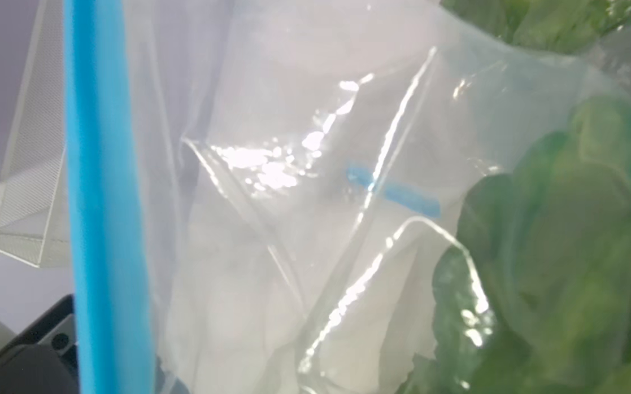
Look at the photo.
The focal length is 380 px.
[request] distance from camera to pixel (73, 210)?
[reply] It's roughly 88 mm from the lens.
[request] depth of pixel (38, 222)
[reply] Close to 522 mm.
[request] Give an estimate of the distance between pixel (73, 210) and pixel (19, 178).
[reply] Straight line: 546 mm.
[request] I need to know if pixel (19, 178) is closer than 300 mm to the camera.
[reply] No.
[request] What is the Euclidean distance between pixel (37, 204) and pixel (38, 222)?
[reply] Best guess: 22 mm.
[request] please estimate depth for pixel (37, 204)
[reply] I'd say 524 mm.
